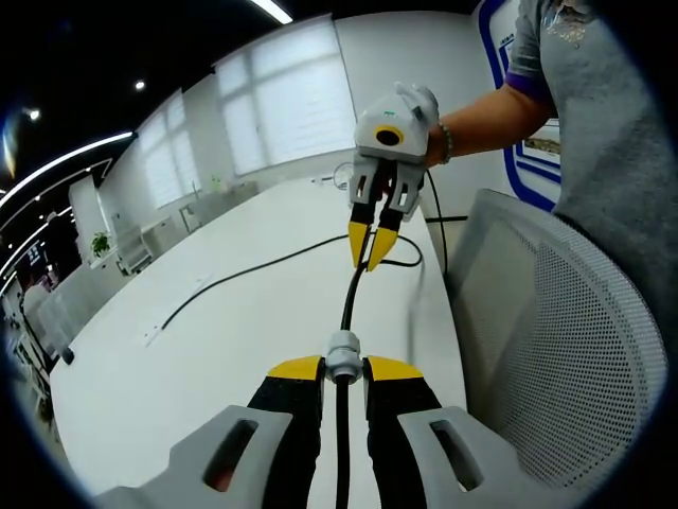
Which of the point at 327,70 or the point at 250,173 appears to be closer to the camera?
the point at 327,70

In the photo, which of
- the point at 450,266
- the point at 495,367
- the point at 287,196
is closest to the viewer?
the point at 495,367

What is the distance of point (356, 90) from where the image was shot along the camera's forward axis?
2010 mm

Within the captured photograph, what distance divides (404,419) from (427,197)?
8.600ft

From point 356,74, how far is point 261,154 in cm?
157.8

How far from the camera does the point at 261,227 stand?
34.34 inches

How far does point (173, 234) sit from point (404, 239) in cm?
382.4

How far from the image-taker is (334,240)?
61.0 centimetres

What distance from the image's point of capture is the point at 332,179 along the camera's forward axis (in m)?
1.59

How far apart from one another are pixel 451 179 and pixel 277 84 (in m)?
2.43

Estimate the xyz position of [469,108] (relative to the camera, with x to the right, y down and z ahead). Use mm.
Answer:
(195, -225, 245)

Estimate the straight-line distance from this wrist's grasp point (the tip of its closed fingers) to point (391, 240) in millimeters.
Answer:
144

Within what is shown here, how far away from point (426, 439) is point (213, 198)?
206.6cm

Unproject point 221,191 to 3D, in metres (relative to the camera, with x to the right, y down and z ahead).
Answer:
(-1.769, -0.958, 2.867)

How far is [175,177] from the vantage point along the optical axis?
3.08 metres

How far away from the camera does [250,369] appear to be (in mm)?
271

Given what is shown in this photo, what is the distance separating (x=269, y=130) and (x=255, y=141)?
25.3 cm

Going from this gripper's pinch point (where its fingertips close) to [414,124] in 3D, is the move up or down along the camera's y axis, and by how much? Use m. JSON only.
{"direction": "up", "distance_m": 0.180}

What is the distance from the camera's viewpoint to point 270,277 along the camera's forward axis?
49.4cm

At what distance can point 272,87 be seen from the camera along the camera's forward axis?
2139mm

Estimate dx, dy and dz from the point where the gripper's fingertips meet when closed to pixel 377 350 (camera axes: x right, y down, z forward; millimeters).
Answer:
(43, 64, 157)

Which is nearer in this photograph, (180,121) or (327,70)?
(327,70)

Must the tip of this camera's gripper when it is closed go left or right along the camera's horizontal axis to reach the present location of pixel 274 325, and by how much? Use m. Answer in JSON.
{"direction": "left", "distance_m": 0.116}

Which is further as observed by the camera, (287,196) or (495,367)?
(287,196)

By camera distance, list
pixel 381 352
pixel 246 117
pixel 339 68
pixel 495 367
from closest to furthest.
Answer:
pixel 495 367
pixel 381 352
pixel 339 68
pixel 246 117

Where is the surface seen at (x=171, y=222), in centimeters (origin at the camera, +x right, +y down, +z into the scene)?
(-286.5, -57.5, 292.6)

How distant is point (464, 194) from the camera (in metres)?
2.25
